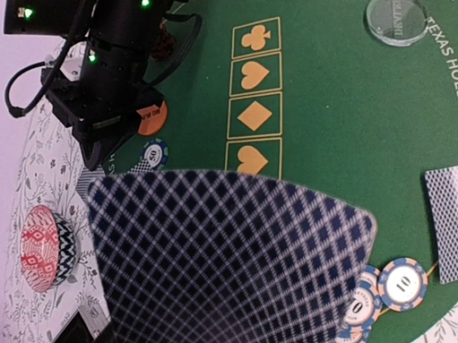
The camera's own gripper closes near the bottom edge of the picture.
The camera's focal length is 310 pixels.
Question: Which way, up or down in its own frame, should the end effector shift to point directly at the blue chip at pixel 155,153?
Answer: Down.

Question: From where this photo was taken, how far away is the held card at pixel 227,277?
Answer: 60 mm.

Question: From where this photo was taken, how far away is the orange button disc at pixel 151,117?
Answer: 350 mm.

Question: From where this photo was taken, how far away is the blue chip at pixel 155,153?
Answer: 336 mm.

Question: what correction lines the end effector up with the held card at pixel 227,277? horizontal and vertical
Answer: Right by 4 mm, then up by 42 mm.

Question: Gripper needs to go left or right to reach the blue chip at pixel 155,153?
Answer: Left.

